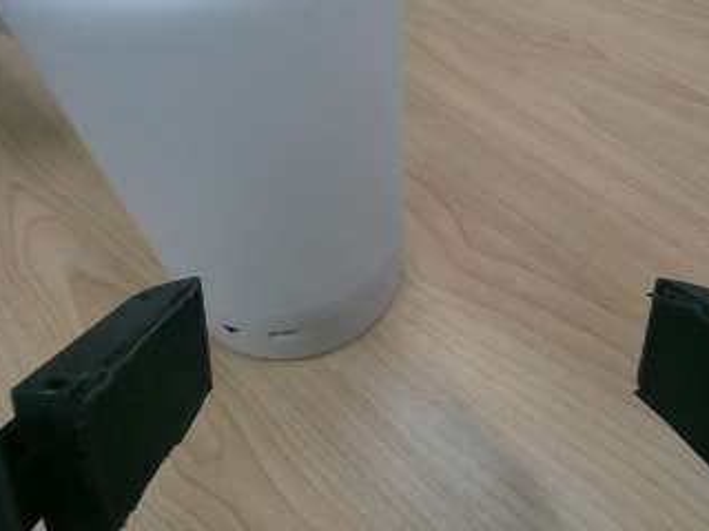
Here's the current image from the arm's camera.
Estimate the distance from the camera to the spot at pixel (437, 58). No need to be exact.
Approximately 11 in.
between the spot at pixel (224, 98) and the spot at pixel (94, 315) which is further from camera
It's the spot at pixel (94, 315).
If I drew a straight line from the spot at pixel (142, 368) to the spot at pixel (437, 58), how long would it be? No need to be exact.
It comes to 10 in.
